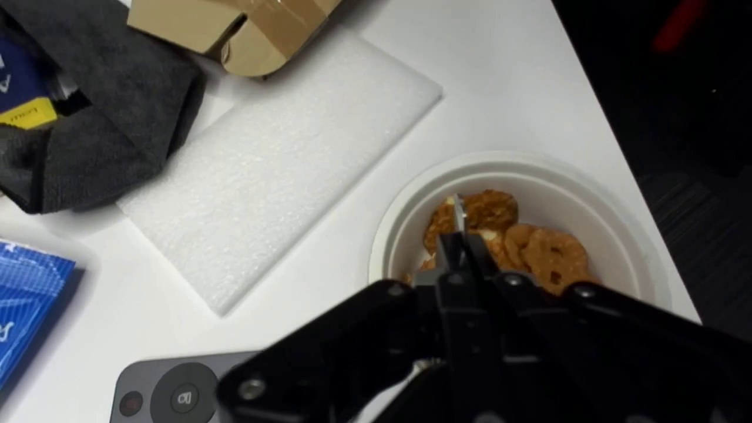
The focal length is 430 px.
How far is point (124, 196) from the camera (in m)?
0.300
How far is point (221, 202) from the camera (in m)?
0.300
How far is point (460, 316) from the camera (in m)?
0.102
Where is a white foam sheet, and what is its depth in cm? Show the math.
Position in the image: (293, 158)
Endpoints: (169, 261), (393, 57)
Apparent span = sqrt((393 - 169)^2 + (261 - 57)^2) = 303 px
Physical span: about 23.2 cm
Distance from the camera = focal length * physical span / apparent span = 430 * 23.2 / 303 = 32.9 cm
